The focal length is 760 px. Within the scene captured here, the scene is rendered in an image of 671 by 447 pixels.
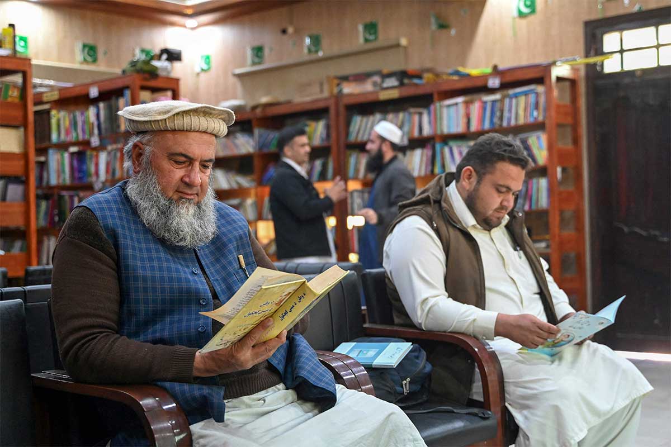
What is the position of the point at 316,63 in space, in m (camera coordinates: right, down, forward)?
(-0.21, -1.78, 8.41)

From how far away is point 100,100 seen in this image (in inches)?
291

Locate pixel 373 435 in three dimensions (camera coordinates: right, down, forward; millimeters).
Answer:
(95, 535, 1912)

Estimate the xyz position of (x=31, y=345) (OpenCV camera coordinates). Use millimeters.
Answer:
(-895, 360, 2232)

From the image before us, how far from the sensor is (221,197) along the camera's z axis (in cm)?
845

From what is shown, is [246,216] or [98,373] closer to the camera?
[98,373]

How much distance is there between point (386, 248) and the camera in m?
2.92

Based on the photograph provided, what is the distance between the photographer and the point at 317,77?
27.5 ft

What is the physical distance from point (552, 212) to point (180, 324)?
4509mm

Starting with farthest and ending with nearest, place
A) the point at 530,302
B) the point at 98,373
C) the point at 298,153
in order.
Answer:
the point at 298,153
the point at 530,302
the point at 98,373

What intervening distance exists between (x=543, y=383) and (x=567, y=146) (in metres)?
4.05

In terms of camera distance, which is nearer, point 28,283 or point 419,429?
point 419,429

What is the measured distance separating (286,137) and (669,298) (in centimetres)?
322

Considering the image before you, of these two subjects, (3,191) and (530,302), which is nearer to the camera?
(530,302)

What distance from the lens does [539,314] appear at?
294 cm

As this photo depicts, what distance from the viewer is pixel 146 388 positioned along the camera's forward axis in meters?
1.78

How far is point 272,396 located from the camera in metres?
1.99

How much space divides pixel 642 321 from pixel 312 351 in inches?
182

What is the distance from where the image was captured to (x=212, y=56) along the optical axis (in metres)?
9.52

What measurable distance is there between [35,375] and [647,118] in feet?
17.4

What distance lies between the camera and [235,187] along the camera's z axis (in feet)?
26.6

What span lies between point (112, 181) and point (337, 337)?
5.17 metres

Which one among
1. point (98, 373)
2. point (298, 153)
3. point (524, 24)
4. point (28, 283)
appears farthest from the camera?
point (524, 24)
